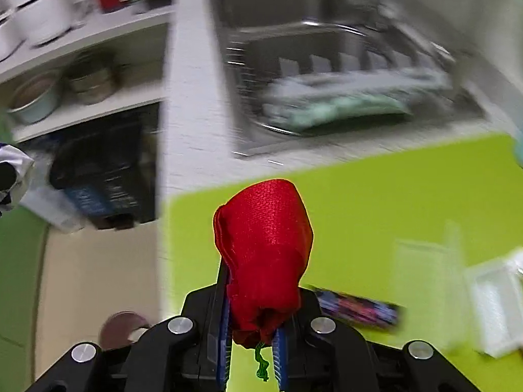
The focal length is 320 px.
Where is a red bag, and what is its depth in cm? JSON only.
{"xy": [264, 237], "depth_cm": 7.7}
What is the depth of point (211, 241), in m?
0.307
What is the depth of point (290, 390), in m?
0.063
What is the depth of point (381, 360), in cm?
6.6
